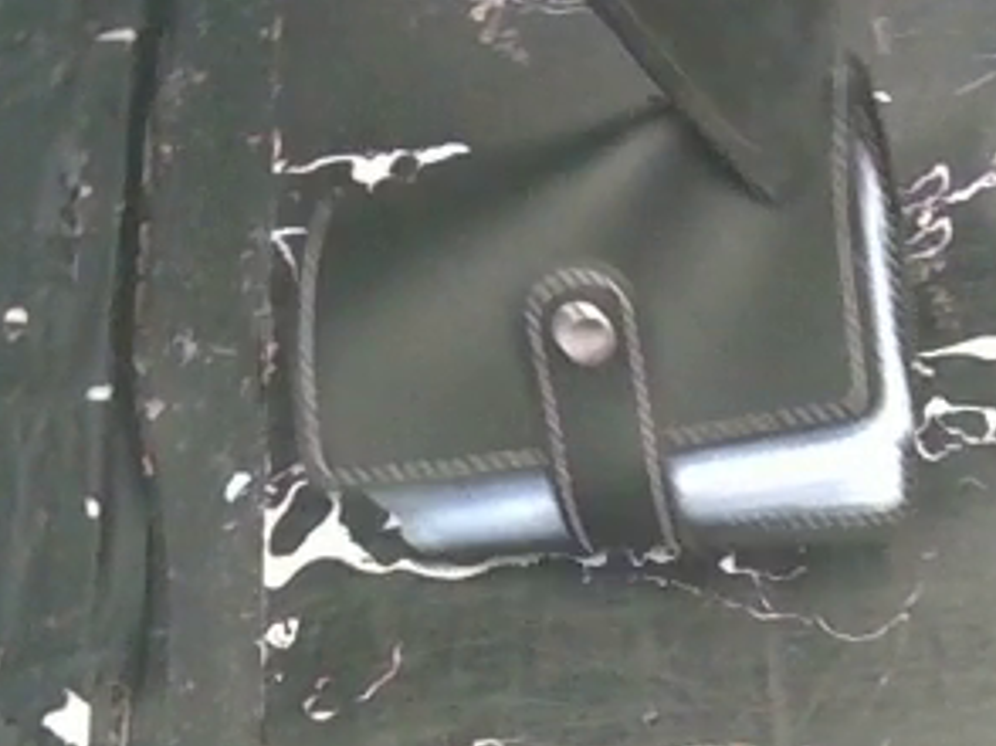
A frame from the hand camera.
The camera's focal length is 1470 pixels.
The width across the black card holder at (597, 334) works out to 7.5 centimetres.
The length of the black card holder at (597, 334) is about 10.7 centimetres.
